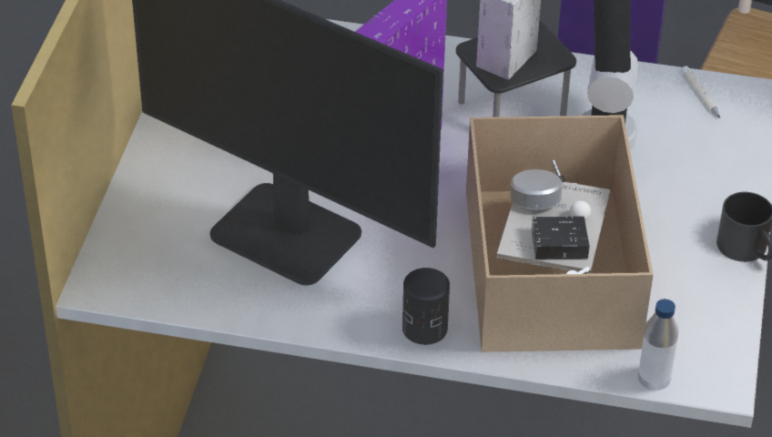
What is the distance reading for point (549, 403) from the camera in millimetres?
4431

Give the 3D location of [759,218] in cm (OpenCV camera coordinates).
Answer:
(63.4, -0.1, 343.3)

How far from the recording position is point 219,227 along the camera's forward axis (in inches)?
135.40

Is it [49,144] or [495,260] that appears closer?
[49,144]

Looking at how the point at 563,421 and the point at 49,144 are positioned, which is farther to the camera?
the point at 563,421

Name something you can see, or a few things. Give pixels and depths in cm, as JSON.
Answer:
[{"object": "marker", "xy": [700, 90], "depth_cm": 371.0}, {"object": "monitor", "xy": [297, 123], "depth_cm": 323.9}]

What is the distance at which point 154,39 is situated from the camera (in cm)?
332.2

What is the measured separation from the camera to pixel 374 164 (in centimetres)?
319.0

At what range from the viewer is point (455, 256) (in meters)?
3.41

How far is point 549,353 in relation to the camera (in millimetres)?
3251

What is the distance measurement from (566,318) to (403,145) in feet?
1.26

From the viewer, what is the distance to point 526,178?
3.34m

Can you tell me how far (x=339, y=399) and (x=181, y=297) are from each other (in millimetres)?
1157

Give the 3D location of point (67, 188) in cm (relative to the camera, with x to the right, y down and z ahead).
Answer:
(-51.7, -4.8, 328.5)

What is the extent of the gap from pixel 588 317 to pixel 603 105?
1.569 feet

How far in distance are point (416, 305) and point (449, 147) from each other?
1.612ft

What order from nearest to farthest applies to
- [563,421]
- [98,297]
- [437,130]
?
[437,130], [98,297], [563,421]

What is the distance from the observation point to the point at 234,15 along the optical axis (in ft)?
10.40
